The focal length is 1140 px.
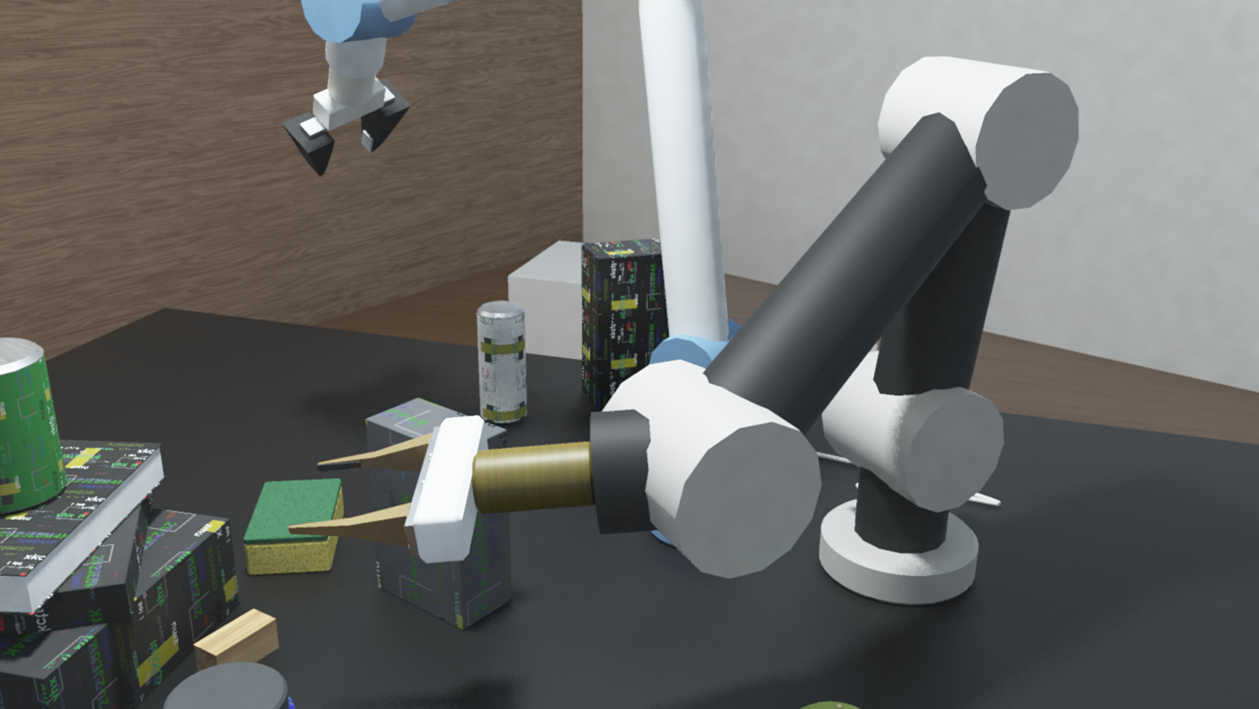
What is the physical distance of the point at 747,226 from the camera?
4353 mm

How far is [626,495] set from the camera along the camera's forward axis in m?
0.70

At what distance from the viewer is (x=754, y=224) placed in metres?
4.33

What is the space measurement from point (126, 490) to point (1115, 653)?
77.8 centimetres

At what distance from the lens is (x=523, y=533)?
1066mm

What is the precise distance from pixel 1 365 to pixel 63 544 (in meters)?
0.13

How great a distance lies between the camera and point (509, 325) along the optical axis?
1252 millimetres

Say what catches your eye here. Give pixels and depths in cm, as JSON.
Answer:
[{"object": "can", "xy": [502, 363], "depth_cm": 126.5}, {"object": "box", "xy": [620, 313], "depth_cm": 130.3}]

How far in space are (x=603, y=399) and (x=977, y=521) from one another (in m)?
0.45

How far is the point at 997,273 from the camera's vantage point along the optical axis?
3.79 metres

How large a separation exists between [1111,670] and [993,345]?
2986mm

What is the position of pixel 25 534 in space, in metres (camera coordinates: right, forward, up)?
(-0.412, 0.777, -0.123)

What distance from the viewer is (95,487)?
843 mm

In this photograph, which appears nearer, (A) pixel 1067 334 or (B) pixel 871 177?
(B) pixel 871 177

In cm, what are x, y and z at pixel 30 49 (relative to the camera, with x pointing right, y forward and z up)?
(-154.4, 293.2, 78.4)

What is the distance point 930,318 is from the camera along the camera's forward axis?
908 mm

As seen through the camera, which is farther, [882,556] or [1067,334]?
[1067,334]

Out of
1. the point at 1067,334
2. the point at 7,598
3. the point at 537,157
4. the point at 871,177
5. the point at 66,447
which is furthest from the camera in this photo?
the point at 537,157
